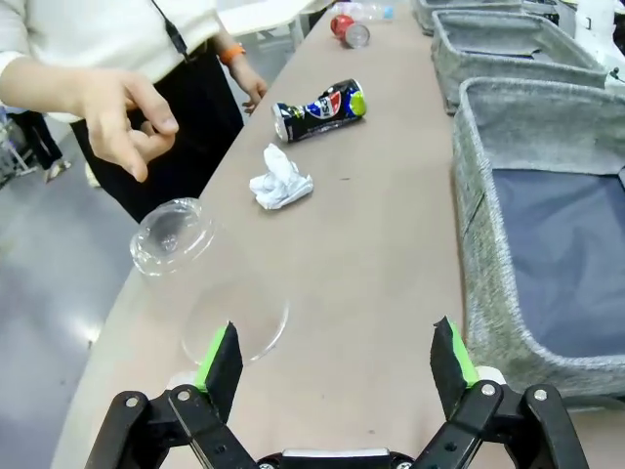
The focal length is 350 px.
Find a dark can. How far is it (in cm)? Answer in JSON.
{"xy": [342, 105], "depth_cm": 41.3}
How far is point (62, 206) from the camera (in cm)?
238.4
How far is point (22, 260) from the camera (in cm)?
204.3
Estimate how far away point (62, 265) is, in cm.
187.9
